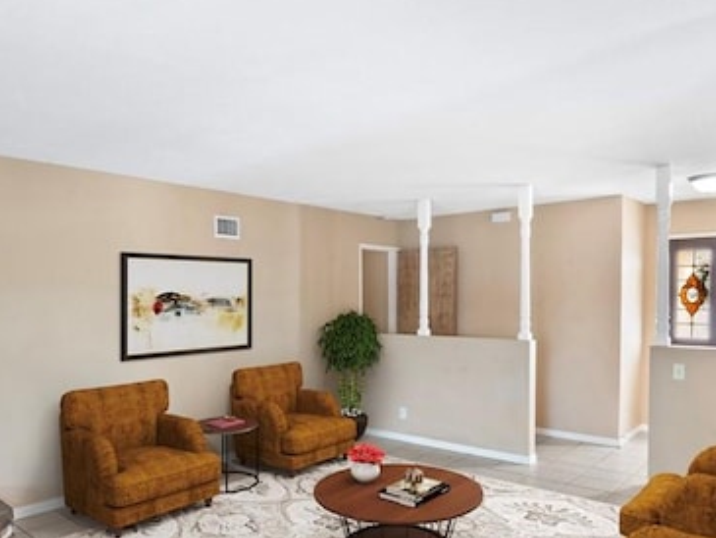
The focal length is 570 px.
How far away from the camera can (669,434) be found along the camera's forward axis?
15.6 ft

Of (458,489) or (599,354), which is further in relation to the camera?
(599,354)

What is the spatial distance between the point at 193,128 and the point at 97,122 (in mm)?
559

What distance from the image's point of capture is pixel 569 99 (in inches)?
127

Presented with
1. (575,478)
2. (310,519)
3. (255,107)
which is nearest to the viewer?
(255,107)

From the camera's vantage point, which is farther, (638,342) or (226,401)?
(638,342)

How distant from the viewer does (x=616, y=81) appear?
300 centimetres

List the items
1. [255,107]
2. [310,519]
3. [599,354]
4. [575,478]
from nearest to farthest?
[255,107], [310,519], [575,478], [599,354]

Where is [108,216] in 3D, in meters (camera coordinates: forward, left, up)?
(4.40, 2.05, 0.43)

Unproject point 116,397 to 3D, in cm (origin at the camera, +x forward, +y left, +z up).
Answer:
(410, 188, -100)

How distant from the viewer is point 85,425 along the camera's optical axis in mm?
3778

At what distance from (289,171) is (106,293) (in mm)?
1793

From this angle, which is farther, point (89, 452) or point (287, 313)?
point (287, 313)

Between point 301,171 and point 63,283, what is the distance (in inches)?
82.0

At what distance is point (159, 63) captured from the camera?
2.43 meters

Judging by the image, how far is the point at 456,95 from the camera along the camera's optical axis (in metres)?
3.06

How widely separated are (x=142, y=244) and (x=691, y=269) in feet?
18.9

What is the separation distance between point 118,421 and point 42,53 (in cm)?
281

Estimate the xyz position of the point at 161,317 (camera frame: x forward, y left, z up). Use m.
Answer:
(4.77, 1.74, -0.42)

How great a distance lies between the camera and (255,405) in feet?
16.6

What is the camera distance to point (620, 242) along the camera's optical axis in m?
6.39

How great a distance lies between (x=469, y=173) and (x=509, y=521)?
2739 millimetres

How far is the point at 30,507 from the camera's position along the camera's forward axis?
3.76 metres
